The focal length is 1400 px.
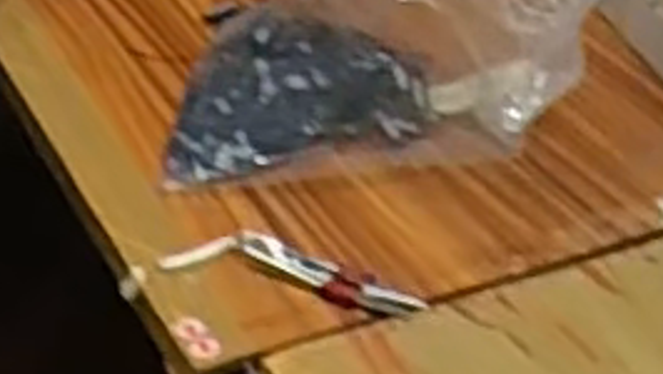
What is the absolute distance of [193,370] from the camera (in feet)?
2.208

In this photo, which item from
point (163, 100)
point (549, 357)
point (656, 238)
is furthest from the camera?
point (163, 100)

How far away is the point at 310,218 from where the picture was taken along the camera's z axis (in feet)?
2.506

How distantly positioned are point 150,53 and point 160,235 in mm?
209

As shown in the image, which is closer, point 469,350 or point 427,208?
point 469,350

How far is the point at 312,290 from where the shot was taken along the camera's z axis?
0.711 m

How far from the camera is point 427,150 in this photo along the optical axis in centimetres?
82.5

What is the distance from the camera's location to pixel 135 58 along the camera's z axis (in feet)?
2.970

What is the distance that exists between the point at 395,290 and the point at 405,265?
2.3 centimetres

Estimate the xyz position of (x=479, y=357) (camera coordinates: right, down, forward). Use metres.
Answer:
(0.070, 0.080, 0.656)

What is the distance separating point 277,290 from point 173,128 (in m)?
0.152

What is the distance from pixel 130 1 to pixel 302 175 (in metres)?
0.252

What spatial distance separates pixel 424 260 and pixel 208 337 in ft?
0.416

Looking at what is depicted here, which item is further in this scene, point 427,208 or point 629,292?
point 427,208

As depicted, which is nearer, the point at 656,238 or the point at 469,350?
the point at 469,350

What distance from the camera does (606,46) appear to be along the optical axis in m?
0.936

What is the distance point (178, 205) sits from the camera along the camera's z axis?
30.20 inches

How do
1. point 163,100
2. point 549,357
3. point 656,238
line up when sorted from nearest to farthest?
point 549,357 < point 656,238 < point 163,100

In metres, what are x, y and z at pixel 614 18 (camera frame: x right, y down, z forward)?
(0.191, -0.114, 0.938)

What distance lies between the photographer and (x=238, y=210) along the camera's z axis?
76.5 cm

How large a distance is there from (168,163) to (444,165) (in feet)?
0.523

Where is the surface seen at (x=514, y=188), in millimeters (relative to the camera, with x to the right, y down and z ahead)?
(106, 1, 802)

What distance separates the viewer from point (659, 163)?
83.0cm
